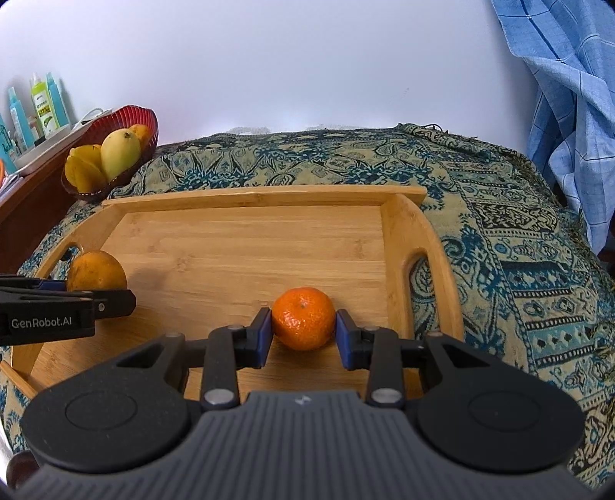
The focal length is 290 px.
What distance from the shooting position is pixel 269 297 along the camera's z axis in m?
0.20

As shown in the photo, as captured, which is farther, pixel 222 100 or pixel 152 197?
pixel 222 100

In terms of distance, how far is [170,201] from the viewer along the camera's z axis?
285 millimetres

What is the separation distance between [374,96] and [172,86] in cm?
43.9

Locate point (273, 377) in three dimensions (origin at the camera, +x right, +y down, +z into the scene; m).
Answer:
(-0.018, 0.076, 0.154)

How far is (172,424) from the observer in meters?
0.04

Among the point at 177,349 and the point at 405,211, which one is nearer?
the point at 177,349

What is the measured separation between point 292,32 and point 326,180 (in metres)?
0.34

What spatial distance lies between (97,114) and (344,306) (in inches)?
31.05

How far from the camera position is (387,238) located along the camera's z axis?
0.22 m

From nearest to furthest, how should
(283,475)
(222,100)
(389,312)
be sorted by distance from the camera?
1. (283,475)
2. (389,312)
3. (222,100)

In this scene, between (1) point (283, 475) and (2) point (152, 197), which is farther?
(2) point (152, 197)

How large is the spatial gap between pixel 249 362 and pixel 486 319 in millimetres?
163

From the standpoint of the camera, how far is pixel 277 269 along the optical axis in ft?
0.70

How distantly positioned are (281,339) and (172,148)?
1.645ft

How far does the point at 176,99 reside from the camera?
0.54 m

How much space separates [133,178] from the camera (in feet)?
1.28

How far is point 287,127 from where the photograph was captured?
1.844 feet

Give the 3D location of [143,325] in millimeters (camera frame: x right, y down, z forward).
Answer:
(-123, 61, 187)

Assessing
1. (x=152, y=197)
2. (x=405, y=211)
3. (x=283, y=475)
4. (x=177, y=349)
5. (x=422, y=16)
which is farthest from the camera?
(x=422, y=16)

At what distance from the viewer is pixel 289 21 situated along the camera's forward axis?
0.41m

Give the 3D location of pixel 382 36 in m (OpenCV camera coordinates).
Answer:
(0.142, -0.383, 0.409)

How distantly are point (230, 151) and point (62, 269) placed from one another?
0.903 ft
